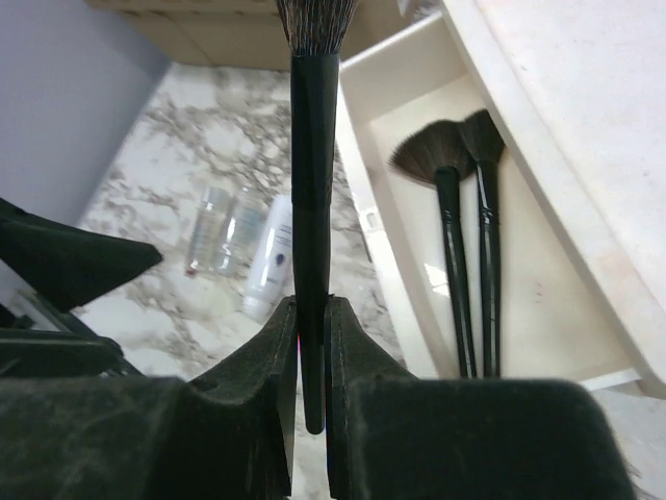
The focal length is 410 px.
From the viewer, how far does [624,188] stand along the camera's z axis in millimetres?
187

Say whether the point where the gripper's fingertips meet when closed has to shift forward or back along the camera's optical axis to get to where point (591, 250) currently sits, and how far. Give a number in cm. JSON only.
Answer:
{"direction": "forward", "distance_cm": 2.7}

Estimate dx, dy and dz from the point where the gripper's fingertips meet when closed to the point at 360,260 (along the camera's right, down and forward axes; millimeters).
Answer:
(35, -10, 339)

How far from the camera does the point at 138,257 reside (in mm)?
249

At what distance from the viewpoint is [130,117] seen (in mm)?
750

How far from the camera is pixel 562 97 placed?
0.208 metres

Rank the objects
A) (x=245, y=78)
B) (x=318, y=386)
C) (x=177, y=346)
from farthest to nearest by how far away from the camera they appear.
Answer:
(x=245, y=78), (x=177, y=346), (x=318, y=386)

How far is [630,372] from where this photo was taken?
17.8 centimetres

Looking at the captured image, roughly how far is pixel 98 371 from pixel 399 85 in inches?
10.69

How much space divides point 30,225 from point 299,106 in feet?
0.692

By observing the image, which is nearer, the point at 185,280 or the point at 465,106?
the point at 465,106

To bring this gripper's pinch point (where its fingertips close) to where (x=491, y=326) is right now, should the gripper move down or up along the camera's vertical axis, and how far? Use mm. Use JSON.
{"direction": "down", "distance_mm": 27}

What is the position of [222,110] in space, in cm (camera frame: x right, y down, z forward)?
(-18.0, -22.4, 64.0)

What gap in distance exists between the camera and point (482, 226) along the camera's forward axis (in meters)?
0.271

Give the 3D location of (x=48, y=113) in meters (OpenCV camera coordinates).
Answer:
(-0.457, -0.222, 0.639)

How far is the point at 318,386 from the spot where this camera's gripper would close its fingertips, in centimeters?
3.0

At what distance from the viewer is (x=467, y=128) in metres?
0.288

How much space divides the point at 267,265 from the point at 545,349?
0.320 m

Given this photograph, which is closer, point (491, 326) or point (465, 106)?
point (491, 326)

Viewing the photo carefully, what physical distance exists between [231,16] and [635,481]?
0.635 metres

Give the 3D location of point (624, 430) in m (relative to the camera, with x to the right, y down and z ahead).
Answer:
(0.254, 0.156, 0.354)

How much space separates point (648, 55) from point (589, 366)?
0.169 metres

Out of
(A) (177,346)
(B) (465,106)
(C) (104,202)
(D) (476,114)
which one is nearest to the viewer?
(D) (476,114)

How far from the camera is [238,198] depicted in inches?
21.79

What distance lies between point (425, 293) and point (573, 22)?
0.588 ft

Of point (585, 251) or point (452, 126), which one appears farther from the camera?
point (452, 126)

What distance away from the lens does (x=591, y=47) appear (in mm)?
209
